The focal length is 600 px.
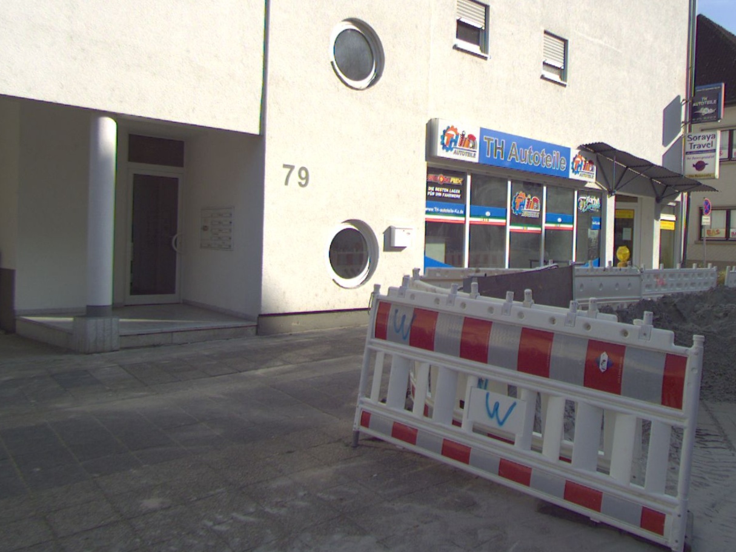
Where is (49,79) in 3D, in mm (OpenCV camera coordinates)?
(-3306, -1977, 6384)

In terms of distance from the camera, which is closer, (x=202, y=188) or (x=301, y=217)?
(x=301, y=217)

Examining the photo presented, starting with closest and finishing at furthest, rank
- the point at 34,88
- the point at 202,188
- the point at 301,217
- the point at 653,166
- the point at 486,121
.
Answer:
the point at 34,88
the point at 301,217
the point at 202,188
the point at 486,121
the point at 653,166

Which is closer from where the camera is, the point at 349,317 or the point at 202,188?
the point at 349,317

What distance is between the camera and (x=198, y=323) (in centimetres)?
772

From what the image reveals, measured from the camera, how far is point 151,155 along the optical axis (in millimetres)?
11511

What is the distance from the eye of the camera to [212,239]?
921 cm

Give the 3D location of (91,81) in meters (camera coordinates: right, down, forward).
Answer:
(-3.00, -2.03, 6.64)

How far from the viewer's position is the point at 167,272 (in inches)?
428

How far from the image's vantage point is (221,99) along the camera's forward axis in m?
7.56

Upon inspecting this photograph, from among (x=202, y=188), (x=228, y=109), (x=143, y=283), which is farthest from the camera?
(x=143, y=283)

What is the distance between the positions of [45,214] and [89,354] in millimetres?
2609

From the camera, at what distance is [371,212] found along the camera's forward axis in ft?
29.6

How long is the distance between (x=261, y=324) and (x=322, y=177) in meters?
2.12

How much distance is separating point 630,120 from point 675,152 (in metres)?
2.44

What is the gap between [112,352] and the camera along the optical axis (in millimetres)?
6820

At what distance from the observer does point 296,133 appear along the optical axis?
8.16 m

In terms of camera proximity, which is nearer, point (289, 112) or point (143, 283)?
point (289, 112)

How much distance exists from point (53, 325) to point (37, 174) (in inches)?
84.1

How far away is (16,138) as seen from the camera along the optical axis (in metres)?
8.12

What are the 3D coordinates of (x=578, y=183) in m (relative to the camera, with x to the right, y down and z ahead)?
(4.54, -1.91, 12.62)

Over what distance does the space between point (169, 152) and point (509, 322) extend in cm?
761

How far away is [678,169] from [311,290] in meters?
11.7
